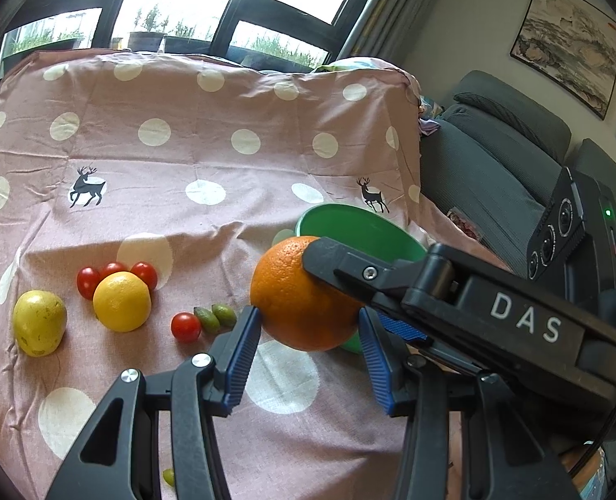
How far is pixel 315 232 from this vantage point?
1.025 ft

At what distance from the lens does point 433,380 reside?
0.064 meters

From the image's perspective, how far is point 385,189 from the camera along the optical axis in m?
0.594

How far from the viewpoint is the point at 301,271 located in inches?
4.40

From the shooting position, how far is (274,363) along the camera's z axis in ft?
0.645

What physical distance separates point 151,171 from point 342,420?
16.27 inches

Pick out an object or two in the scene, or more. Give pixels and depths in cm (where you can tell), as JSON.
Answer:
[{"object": "framed painting", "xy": [569, 39]}, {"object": "pink polka-dot cloth", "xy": [188, 176], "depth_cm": 37.2}, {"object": "grey sofa", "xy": [491, 159], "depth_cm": 65.6}]

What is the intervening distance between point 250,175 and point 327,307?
38.4 centimetres

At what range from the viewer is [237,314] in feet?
0.750

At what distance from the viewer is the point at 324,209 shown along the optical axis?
1.005ft

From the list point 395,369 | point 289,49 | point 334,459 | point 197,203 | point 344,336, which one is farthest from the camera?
point 289,49

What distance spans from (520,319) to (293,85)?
2.168 ft

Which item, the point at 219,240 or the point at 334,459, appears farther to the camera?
the point at 219,240

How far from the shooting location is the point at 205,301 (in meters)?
0.234

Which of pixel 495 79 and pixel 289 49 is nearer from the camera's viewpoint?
pixel 495 79

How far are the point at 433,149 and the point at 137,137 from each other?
81.6 cm

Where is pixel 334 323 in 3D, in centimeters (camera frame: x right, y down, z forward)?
(1.2, 3.3, 11.0)

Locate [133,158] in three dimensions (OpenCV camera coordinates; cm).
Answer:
(-29.0, -15.1, 33.0)
